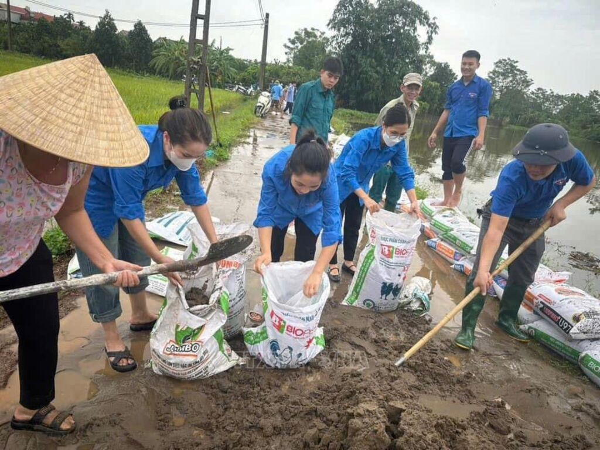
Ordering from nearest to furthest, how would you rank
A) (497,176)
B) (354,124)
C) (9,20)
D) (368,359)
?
1. (368,359)
2. (497,176)
3. (354,124)
4. (9,20)

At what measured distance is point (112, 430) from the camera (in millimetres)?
1628

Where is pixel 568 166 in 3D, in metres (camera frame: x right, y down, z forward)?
(1.60, -0.35, 2.30)

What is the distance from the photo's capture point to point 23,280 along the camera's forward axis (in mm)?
1339

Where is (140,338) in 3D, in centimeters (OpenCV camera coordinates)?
(-93, 67, 227)

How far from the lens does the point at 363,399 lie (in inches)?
68.5

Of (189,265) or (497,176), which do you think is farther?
(497,176)

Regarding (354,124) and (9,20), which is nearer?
(354,124)

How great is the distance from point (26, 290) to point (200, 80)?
641 cm

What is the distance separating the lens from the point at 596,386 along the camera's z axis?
2.33m

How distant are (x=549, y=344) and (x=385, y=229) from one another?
135cm

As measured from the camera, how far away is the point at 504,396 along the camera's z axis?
2143 mm

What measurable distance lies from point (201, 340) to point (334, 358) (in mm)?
801

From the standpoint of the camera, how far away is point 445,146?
186 inches

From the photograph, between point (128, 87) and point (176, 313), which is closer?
point (176, 313)

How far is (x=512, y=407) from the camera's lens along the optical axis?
2080mm

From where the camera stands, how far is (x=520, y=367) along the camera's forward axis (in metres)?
2.43

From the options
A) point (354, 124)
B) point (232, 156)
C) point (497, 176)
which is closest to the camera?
point (232, 156)

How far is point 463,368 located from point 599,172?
14333mm

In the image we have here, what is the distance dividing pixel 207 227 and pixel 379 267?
1.24 m

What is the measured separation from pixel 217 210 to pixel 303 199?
2.44m

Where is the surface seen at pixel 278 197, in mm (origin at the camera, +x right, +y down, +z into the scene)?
(-130, -161, 2289)

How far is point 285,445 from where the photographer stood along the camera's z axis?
158cm
